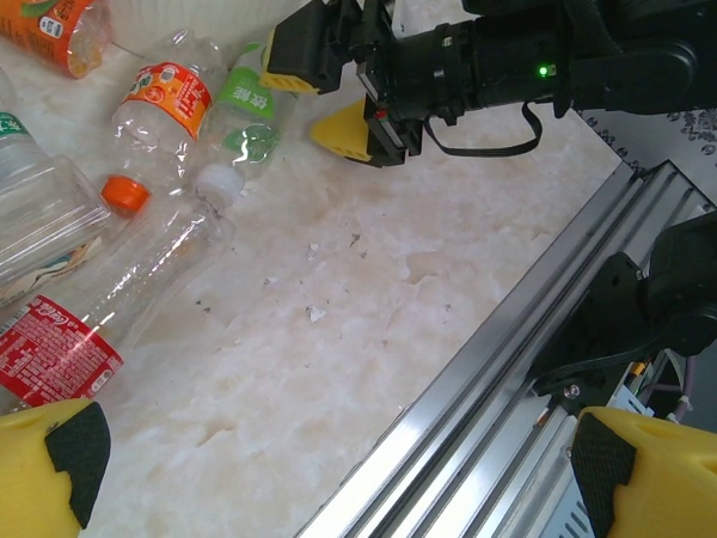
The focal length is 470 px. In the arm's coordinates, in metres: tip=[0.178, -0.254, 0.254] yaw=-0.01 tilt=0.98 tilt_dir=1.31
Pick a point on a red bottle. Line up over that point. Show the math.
Red bottle: at (46, 353)
Where the gripper would land: (204, 475)
Offset right in the picture ≈ -0.094 m
Offset up in the picture ≈ 0.051 m
Picture right, in the arm's axes = (cos(yaw), sin(yaw)) = (cos(-0.01), sin(-0.01)) = (1.000, -0.010)
Picture up, in the arm's axes = (-sin(yaw), cos(yaw)) = (0.010, 1.000)
Move = offset right · picture right + offset up · picture up = -0.094 · (1.000, -0.010) + 0.051 · (0.010, 1.000) = (-0.093, 0.052) m
Goal = tip + move = (0.178, -0.254) + (-0.093, 0.052) = (0.085, -0.202) m
Distance to move = √((-0.093)² + 0.052²) = 0.107 m
Lined up already (within 0.02 m)? 0.107 ≥ 0.02, so no
